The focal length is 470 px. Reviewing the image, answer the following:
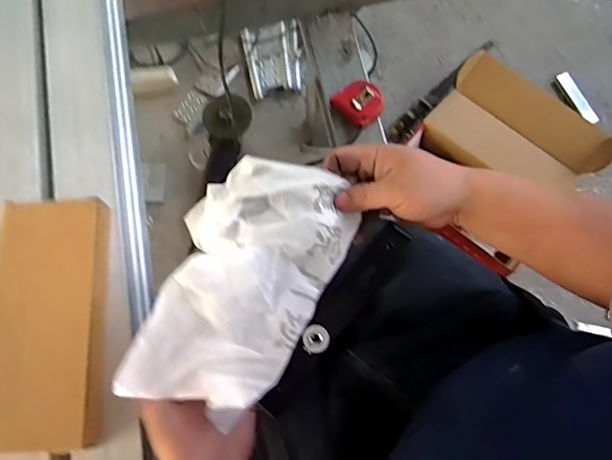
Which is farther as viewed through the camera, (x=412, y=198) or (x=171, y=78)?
(x=171, y=78)

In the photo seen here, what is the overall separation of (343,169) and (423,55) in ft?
2.885

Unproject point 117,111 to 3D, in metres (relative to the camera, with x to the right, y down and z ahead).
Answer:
(-0.236, -0.148, 0.585)

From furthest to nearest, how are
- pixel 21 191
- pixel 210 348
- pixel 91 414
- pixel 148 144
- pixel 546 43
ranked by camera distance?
pixel 546 43, pixel 148 144, pixel 21 191, pixel 91 414, pixel 210 348

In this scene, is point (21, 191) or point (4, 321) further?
point (21, 191)

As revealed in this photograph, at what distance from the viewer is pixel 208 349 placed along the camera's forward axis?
1.250 feet

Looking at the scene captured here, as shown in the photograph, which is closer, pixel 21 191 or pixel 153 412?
pixel 153 412

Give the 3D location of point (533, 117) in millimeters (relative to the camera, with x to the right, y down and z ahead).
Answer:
(506, -250, 1040)

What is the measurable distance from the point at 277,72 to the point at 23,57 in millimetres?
651

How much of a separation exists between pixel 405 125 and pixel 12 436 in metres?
0.966

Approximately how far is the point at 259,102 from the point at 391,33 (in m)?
0.371

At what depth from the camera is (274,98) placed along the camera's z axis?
3.753 ft

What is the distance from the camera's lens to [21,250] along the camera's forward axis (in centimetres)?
48.0

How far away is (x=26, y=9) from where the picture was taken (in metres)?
0.598

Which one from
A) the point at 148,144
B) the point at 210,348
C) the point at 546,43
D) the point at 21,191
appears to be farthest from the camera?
the point at 546,43

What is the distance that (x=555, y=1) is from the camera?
123.4 cm

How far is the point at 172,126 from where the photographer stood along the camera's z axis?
111.8 cm

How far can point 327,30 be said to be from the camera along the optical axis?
0.798 m

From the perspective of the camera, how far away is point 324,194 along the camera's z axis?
416 millimetres

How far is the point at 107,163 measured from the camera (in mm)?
539

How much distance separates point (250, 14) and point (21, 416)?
2.026 feet

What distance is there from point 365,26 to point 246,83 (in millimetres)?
323

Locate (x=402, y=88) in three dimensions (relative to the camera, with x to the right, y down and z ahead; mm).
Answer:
(245, -359, 1186)
